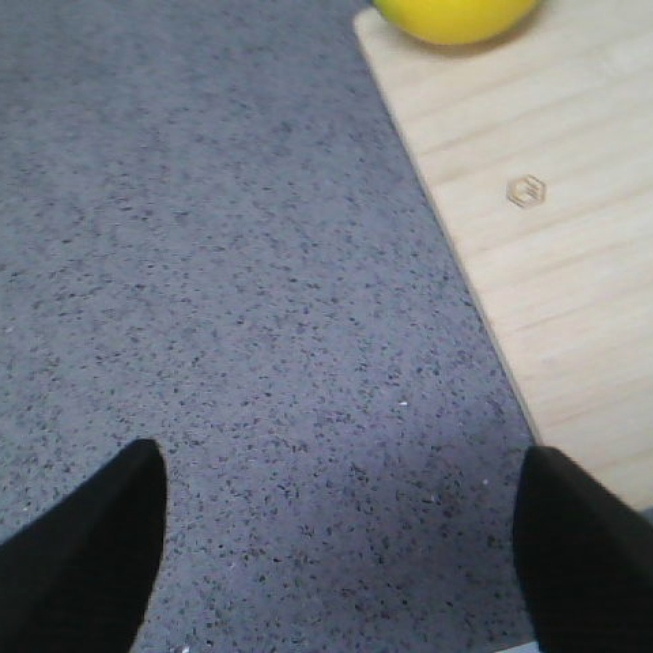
In your own frame, how far and which ways do you need to move to touch the lemon? Roughly is fine.

5 cm right; 8 cm up; 24 cm forward

